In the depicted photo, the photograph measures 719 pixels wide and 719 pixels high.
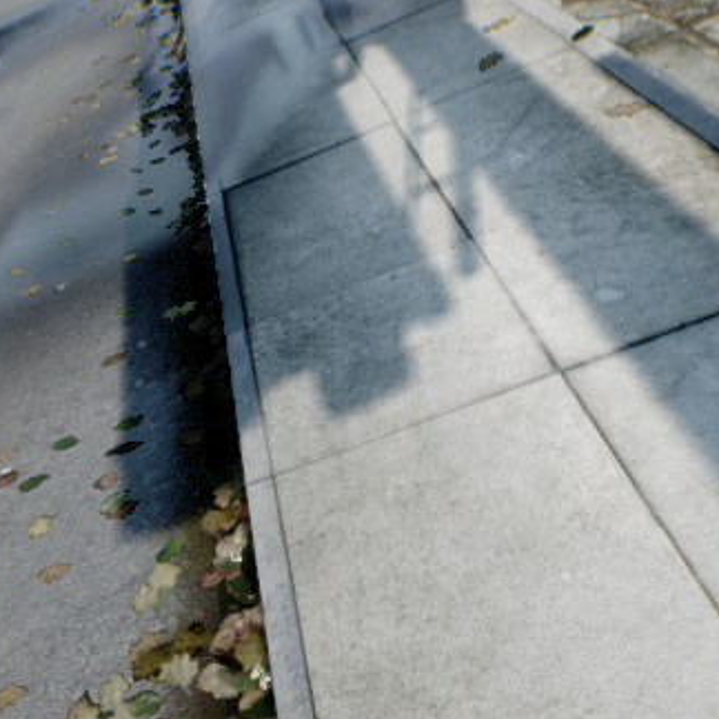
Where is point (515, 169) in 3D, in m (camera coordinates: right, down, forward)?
(0.92, -1.08, 4.45)

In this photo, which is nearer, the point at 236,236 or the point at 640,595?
the point at 640,595

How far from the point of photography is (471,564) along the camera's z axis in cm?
254

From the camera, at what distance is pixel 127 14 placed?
36.9 feet

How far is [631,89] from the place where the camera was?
4.73 metres

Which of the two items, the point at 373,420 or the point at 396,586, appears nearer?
the point at 396,586

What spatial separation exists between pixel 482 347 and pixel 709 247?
3.72ft

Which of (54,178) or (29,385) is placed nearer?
(29,385)

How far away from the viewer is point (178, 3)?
10.5m

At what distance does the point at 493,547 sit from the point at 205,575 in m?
1.32

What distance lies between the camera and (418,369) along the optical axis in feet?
11.2

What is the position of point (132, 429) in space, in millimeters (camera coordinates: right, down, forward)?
(-1310, 423, 4013)

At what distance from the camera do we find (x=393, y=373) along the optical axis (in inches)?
135

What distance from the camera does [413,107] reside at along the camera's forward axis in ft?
18.0

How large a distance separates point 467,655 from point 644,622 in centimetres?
57

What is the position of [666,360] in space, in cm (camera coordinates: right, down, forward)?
(126, 3, 301)

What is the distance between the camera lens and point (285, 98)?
638 centimetres

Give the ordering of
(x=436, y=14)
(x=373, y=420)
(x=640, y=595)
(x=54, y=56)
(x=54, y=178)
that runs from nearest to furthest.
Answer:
1. (x=640, y=595)
2. (x=373, y=420)
3. (x=436, y=14)
4. (x=54, y=178)
5. (x=54, y=56)

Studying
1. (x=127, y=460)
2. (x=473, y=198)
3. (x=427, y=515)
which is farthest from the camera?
(x=473, y=198)

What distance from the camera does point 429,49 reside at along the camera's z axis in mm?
6180

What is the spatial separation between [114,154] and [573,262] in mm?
5182

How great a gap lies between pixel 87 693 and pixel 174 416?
1.62m

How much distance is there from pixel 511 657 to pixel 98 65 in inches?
382
